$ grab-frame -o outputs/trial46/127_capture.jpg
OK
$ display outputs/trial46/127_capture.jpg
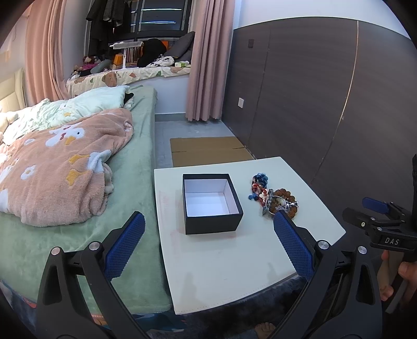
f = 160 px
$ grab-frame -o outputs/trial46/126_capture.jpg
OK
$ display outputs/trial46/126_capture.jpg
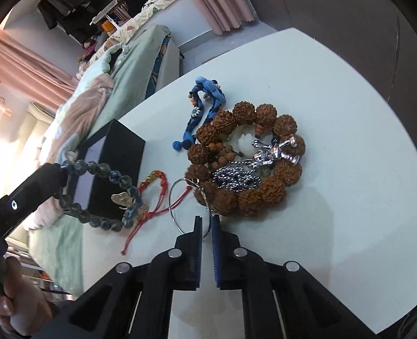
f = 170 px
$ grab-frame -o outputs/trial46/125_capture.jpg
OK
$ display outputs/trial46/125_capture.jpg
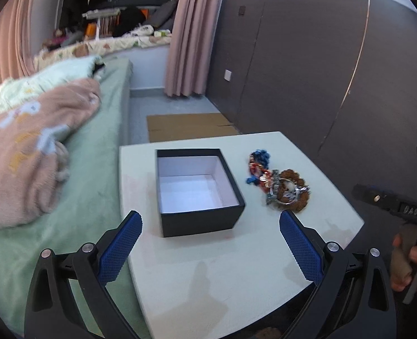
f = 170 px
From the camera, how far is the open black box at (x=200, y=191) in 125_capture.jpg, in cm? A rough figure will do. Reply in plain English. The picture puts the open black box at (x=200, y=191) in 125_capture.jpg at a depth of 29 centimetres.
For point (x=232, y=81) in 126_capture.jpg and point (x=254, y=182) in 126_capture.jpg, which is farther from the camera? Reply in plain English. Looking at point (x=232, y=81) in 126_capture.jpg and point (x=254, y=182) in 126_capture.jpg, the one further back is point (x=232, y=81) in 126_capture.jpg.
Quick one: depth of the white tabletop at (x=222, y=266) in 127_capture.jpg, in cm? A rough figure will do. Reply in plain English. By my estimate, the white tabletop at (x=222, y=266) in 127_capture.jpg is 25 centimetres from the camera.
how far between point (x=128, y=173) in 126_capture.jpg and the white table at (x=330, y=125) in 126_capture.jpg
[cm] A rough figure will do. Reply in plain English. Point (x=128, y=173) in 126_capture.jpg and the white table at (x=330, y=125) in 126_capture.jpg are 21 centimetres apart.
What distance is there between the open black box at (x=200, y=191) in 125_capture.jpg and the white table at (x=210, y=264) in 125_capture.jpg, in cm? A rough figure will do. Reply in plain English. A straight line from the open black box at (x=200, y=191) in 125_capture.jpg to the white table at (x=210, y=264) in 125_capture.jpg would be 12 centimetres long.
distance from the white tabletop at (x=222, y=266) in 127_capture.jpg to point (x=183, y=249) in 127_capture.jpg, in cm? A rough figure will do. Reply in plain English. In the real scene, the white tabletop at (x=222, y=266) in 127_capture.jpg and point (x=183, y=249) in 127_capture.jpg are separated by 8 centimetres, point to point.
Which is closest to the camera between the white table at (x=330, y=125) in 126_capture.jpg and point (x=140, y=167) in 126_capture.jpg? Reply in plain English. Comparing the white table at (x=330, y=125) in 126_capture.jpg with point (x=140, y=167) in 126_capture.jpg, the nearer to the camera is the white table at (x=330, y=125) in 126_capture.jpg.
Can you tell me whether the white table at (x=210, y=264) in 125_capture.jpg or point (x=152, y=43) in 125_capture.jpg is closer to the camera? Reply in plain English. Comparing the white table at (x=210, y=264) in 125_capture.jpg with point (x=152, y=43) in 125_capture.jpg, the nearer to the camera is the white table at (x=210, y=264) in 125_capture.jpg.
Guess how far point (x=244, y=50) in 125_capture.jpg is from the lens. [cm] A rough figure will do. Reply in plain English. Point (x=244, y=50) in 125_capture.jpg is at a depth of 106 centimetres.
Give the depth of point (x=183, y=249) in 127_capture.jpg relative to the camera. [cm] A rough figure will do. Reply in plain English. The camera is separated from point (x=183, y=249) in 127_capture.jpg by 27 centimetres.
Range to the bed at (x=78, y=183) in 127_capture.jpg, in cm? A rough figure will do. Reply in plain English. The bed at (x=78, y=183) in 127_capture.jpg appears at a camera distance of 27 centimetres.
